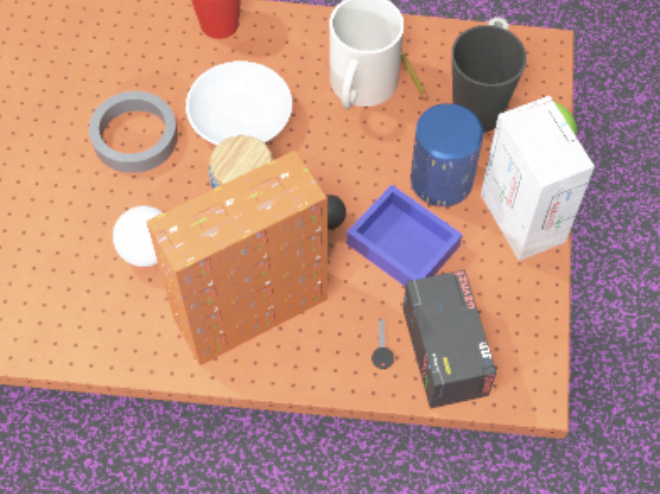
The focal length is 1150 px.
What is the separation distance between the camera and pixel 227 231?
41.60 inches

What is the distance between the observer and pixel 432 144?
1.24 meters

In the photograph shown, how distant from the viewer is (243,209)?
1067 millimetres

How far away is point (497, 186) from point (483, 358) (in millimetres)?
213

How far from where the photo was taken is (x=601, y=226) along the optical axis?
2.18 meters

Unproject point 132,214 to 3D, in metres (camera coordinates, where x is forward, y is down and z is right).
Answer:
(1.248, -0.034, -0.211)

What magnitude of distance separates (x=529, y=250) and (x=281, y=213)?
1.128ft

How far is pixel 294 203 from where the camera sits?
107.1 centimetres

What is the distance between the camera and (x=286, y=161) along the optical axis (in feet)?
3.58

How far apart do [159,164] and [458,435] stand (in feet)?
2.85

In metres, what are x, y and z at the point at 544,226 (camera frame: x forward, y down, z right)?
(1.238, -0.022, 0.233)

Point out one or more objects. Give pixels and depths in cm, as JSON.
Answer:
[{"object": "bowl", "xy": [238, 102], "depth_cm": 139.0}, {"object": "tray", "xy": [404, 236], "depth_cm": 130.5}, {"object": "ball", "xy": [135, 236], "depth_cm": 123.7}]

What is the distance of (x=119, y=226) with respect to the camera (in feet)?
4.10

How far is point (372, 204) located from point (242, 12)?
33.7cm

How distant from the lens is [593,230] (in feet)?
7.13
